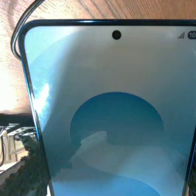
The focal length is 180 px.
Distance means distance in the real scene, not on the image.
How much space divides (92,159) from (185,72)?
2.37 inches

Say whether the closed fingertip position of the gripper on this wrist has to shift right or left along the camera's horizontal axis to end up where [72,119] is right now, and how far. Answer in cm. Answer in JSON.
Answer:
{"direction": "left", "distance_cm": 2.3}

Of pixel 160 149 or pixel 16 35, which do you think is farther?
pixel 16 35

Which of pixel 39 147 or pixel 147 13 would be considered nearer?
pixel 39 147

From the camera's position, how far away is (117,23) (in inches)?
2.61

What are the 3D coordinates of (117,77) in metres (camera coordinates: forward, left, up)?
(0.073, -0.008, 0.009)

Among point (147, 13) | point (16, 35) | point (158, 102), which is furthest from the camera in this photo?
point (147, 13)

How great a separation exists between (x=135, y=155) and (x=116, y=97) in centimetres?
3.2

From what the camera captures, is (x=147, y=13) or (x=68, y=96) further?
(x=147, y=13)

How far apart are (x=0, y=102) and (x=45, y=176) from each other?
0.306 meters

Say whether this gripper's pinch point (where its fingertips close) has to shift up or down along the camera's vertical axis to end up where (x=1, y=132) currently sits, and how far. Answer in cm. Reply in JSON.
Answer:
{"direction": "down", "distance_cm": 4.5}

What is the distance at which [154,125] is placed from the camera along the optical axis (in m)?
0.079

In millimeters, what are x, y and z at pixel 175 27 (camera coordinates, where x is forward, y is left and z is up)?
(63, -29, 26)

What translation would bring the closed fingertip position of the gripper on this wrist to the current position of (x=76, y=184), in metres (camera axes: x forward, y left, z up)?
(0.002, 0.023, -0.012)

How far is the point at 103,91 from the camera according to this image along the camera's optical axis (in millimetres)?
76

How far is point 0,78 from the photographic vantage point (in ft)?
0.913

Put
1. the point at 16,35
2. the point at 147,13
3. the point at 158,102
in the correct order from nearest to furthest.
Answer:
the point at 158,102
the point at 16,35
the point at 147,13

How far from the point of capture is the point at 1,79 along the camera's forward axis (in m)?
0.282

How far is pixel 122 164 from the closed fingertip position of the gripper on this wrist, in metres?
0.005

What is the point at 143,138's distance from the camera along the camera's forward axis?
3.23 inches

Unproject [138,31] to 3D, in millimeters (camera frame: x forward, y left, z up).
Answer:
(66, -15, 25)

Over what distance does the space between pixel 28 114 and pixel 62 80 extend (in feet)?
1.367

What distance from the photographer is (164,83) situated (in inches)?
2.79

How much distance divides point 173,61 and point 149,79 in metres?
0.012

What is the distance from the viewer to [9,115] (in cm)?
42.9

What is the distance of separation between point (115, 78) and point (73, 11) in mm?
145

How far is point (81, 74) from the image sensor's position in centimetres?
7.4
